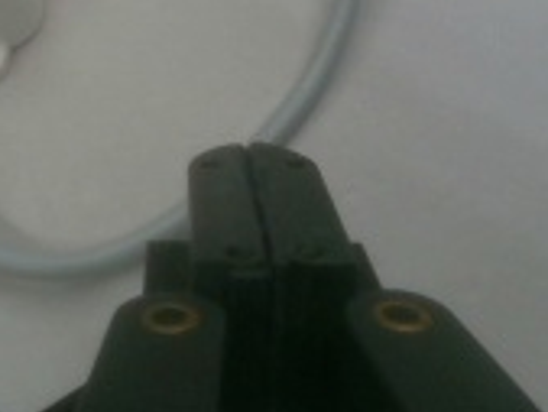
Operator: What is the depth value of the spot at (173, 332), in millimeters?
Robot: It's about 71mm away.
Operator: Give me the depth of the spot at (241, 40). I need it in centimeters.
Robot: It's roughly 20.1cm from the lens.
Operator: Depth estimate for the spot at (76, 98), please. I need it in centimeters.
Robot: Roughly 19.2cm from the viewpoint.
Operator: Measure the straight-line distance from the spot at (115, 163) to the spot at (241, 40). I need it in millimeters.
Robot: The distance is about 52mm.
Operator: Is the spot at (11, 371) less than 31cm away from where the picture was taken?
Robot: Yes.
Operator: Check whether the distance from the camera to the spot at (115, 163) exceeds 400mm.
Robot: No.
